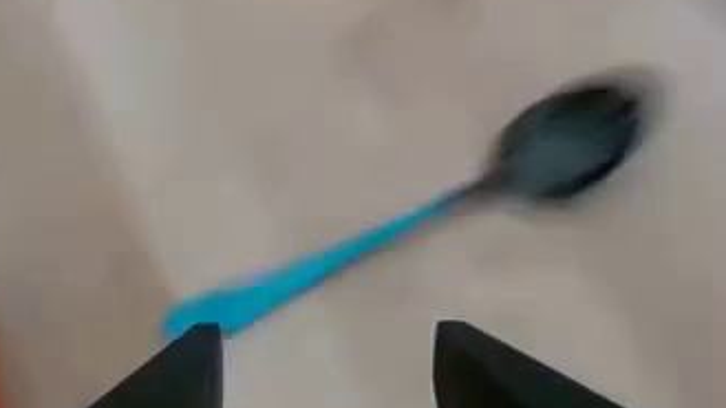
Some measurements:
What's the depth to the spot at pixel [645, 109]? A rough figure will do. Spell it out.

three hundred one millimetres

Which has the lower depth value, the spot at pixel [517, 95] or the spot at pixel [87, 232]?

the spot at pixel [87, 232]

the spot at pixel [444, 5] vs the spot at pixel [95, 210], which is further away

the spot at pixel [444, 5]

